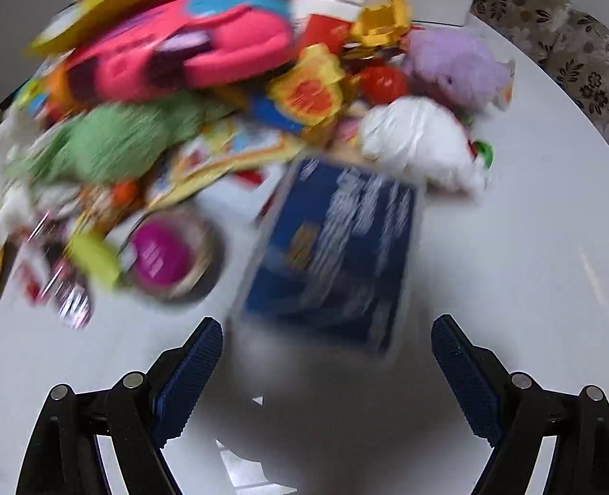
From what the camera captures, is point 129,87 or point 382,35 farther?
point 382,35

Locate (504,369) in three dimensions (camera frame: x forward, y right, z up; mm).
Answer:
(66, 57, -36)

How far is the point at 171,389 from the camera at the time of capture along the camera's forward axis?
6.9cm

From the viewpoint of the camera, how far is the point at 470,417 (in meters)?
0.066

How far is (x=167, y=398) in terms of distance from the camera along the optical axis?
66 millimetres

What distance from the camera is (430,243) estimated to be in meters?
0.142

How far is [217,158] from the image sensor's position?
13.5 cm

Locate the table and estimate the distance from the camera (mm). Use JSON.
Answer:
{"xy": [541, 268], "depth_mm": 134}

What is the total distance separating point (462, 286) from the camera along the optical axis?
5.19 inches

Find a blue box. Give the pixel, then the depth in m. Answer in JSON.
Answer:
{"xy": [336, 248], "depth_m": 0.106}

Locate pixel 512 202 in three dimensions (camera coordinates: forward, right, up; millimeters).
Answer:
(153, 132, 29)

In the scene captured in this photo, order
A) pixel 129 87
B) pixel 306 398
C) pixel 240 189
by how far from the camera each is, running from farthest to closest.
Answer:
pixel 240 189, pixel 306 398, pixel 129 87

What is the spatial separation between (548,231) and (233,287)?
19.4 centimetres

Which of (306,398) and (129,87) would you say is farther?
(306,398)

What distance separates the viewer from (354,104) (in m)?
0.156

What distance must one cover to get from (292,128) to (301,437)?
0.137 metres

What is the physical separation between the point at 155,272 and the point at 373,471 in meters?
0.128

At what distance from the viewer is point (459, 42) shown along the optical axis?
131 mm

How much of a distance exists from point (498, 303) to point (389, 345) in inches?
3.15
